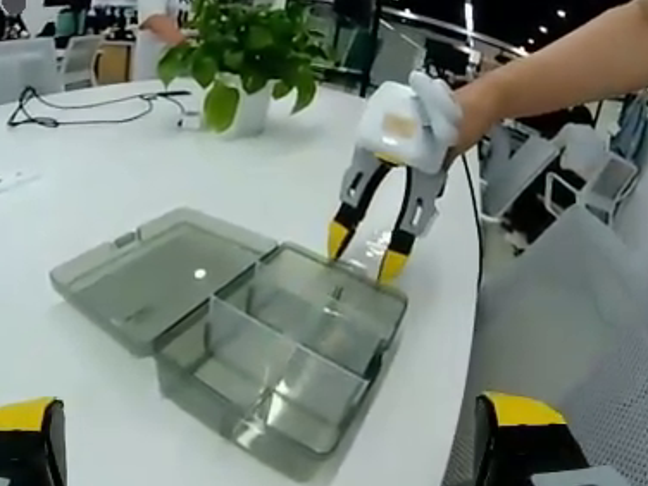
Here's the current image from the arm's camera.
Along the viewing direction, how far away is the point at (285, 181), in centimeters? About 54.5cm.
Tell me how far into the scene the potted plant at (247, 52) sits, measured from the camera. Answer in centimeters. About 59.6cm.
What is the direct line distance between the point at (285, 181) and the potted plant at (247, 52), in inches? About 10.8in.
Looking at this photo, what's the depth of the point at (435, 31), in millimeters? About 4741mm.
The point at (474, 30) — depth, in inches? About 179.1in.
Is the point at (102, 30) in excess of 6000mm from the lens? No.
